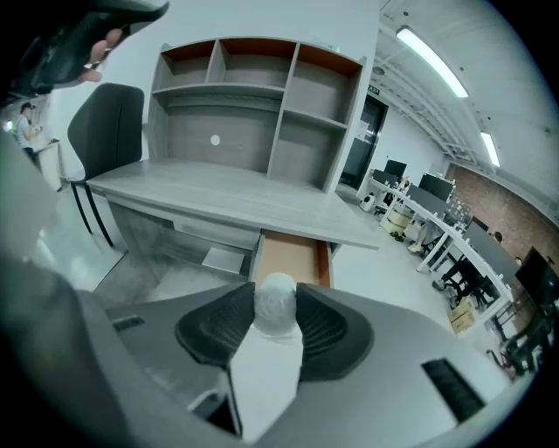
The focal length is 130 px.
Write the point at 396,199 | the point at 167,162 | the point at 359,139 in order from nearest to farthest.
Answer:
the point at 167,162 → the point at 396,199 → the point at 359,139

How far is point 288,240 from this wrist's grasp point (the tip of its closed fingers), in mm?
294

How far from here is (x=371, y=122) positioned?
2.28 m

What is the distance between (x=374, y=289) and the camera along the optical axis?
979mm

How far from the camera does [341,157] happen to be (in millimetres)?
550

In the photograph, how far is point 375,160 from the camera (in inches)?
105.67

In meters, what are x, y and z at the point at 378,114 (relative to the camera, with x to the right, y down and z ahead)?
(2.385, -2.535, 2.134)

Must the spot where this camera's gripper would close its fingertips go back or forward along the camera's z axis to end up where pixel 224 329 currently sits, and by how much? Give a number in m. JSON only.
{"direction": "back", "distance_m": 0.041}

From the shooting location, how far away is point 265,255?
35.2 centimetres

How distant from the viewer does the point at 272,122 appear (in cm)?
50.6

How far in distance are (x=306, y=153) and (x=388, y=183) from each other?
271.4 centimetres

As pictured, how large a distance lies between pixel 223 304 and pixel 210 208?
22.4 centimetres

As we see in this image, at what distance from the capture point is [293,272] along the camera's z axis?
1.110 feet

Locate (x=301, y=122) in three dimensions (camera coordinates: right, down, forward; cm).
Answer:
(10.5, -43.5, 49.9)

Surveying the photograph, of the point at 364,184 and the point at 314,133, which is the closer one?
the point at 314,133

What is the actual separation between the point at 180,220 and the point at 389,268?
193.9 cm

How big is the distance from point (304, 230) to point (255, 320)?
0.18 meters

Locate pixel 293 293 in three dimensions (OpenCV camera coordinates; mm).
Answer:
(14, 62, 104)

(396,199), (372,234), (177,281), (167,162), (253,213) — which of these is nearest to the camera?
(253,213)

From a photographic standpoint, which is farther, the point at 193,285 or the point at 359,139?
the point at 359,139

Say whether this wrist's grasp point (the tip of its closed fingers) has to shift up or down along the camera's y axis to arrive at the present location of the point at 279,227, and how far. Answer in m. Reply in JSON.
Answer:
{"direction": "up", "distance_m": 0.042}

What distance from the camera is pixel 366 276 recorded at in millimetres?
1095

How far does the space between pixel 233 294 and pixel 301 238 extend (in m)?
0.35

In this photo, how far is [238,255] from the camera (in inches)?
28.02

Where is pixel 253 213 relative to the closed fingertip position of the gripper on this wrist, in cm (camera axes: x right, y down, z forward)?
(-4.4, -7.0, 16.6)

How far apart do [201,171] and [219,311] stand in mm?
524

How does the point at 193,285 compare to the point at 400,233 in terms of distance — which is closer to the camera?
the point at 193,285
